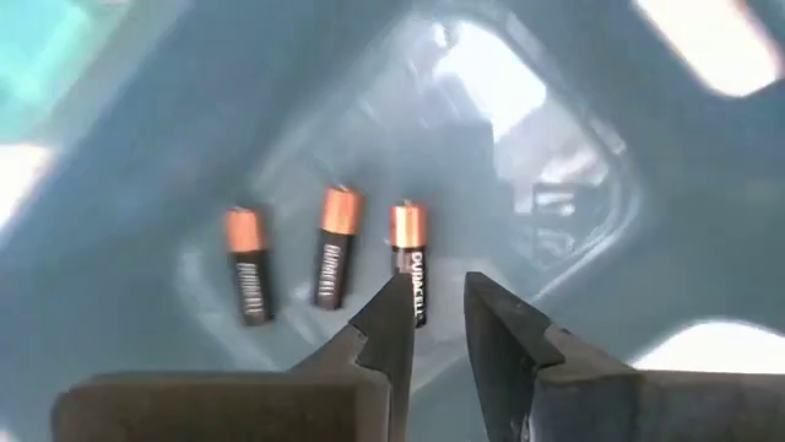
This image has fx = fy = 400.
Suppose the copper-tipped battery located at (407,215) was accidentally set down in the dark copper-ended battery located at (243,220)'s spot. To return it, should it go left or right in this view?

Right.

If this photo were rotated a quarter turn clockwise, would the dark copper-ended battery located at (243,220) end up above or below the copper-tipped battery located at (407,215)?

Above.

